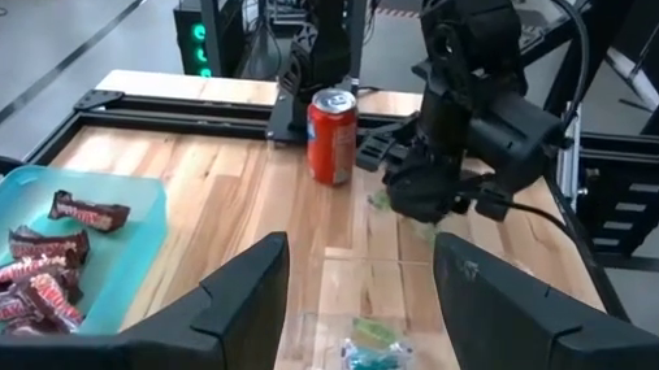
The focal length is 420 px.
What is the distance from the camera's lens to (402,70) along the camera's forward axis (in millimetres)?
2752

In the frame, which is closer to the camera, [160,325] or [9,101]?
[160,325]

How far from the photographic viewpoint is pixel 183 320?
62 millimetres

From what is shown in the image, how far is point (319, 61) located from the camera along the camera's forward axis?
56.0 centimetres

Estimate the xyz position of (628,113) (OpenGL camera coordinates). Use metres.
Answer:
(1.811, 0.433, -2.530)

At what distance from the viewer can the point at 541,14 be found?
3359 millimetres

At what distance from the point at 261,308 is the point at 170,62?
293.2 centimetres

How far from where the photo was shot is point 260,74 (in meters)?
2.22

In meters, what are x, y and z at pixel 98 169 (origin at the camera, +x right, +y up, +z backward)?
(-0.332, 0.022, -0.599)

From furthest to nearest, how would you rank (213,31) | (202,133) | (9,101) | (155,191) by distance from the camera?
(9,101), (213,31), (202,133), (155,191)

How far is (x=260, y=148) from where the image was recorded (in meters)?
0.65

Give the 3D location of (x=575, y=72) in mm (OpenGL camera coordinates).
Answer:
(328, 151, -558)

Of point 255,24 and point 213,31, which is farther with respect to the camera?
point 255,24

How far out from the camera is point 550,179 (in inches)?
24.62

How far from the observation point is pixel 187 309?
65 millimetres

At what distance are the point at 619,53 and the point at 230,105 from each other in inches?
132.60

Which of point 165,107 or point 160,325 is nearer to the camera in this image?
point 160,325

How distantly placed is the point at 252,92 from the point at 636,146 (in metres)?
0.65

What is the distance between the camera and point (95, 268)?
0.47 meters

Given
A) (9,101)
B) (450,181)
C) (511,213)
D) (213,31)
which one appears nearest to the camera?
(450,181)

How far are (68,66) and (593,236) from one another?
2.93 m

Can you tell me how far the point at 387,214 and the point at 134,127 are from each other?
0.43m

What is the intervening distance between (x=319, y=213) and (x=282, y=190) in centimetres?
6.7
